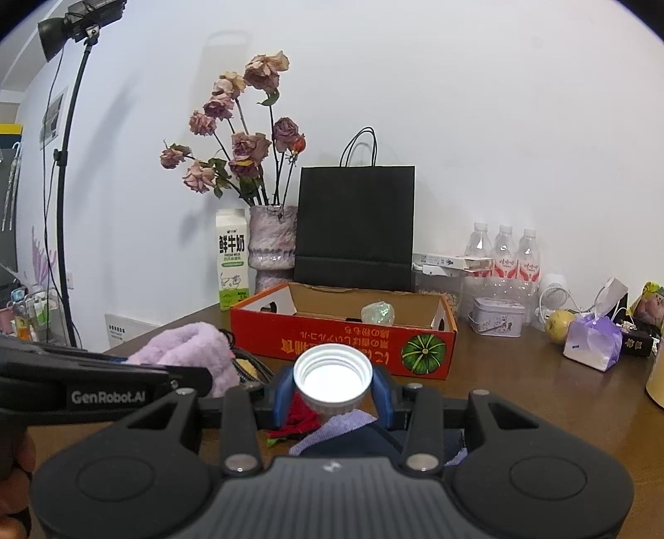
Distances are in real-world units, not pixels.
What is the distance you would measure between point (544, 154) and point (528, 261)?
0.275 metres

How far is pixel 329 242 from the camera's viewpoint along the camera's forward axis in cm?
64.5

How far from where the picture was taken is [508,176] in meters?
0.598

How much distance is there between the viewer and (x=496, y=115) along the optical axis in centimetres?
56.7

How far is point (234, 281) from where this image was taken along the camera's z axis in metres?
0.684

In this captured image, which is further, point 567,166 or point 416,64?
point 416,64

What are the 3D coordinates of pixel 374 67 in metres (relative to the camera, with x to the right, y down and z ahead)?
(0.105, -0.593, 0.618)

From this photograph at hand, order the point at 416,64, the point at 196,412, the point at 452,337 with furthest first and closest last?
the point at 416,64 → the point at 452,337 → the point at 196,412

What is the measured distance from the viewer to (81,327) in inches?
47.72

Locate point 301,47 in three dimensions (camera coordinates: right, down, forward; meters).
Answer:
(-0.089, -0.711, 0.649)

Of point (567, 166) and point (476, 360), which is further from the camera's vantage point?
point (567, 166)

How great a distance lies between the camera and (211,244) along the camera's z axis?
0.862 metres

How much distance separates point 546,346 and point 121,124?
1553 mm

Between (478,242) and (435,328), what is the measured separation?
24.8cm

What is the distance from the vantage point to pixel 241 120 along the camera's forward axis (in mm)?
739

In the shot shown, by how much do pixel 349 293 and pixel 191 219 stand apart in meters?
0.578

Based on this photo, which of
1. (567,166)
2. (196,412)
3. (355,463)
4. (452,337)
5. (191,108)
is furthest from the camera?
(191,108)

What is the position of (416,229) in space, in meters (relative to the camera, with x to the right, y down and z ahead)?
(0.195, -0.164, 0.695)

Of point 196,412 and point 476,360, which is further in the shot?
point 476,360

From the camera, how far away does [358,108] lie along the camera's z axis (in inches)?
25.98

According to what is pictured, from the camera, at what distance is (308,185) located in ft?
2.084

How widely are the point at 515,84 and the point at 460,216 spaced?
0.399 meters

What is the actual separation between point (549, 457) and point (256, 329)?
424mm
